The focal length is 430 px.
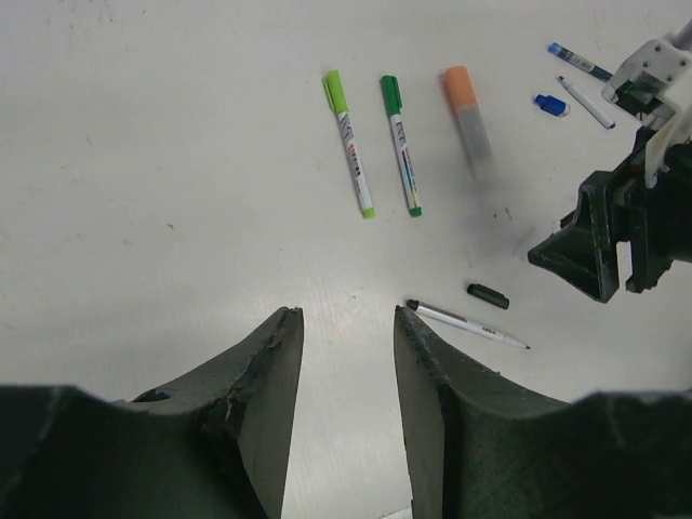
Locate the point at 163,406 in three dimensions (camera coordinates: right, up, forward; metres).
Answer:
(-0.028, -0.021, 0.064)

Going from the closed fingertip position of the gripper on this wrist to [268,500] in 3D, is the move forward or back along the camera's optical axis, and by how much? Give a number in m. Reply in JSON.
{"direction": "back", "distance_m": 0.055}

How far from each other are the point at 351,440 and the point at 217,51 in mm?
356

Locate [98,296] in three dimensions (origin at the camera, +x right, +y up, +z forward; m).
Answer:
(-0.186, -0.025, 0.315)

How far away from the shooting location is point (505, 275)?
0.421 m

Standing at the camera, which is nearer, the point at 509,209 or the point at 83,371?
the point at 83,371

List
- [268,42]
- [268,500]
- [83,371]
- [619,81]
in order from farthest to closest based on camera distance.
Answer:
[268,42], [83,371], [619,81], [268,500]

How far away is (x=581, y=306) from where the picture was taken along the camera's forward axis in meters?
0.442

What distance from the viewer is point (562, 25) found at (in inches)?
19.65

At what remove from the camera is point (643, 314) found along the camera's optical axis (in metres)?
0.465

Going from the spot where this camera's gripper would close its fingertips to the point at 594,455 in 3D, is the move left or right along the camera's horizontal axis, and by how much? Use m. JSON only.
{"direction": "right", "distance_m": 0.020}

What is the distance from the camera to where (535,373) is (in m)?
0.413

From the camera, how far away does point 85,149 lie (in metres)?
0.328

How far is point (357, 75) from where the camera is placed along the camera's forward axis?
1.337ft

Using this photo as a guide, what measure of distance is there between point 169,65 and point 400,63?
0.716 ft

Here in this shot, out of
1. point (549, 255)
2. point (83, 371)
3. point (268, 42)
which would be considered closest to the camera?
point (83, 371)

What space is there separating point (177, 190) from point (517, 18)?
0.422 metres

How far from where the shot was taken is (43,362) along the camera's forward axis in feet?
0.980

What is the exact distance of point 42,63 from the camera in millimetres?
329

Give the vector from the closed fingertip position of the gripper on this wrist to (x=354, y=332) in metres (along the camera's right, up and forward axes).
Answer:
(0.006, -0.041, 0.218)

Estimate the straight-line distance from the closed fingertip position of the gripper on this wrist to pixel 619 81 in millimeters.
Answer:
220

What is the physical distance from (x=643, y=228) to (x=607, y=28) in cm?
39.3

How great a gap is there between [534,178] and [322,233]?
24.3cm

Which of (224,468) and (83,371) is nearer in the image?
(224,468)

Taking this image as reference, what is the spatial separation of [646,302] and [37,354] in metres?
0.581

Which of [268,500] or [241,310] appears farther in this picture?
[241,310]

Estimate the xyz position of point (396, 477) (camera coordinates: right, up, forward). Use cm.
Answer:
(4.2, -18.2, 35.9)
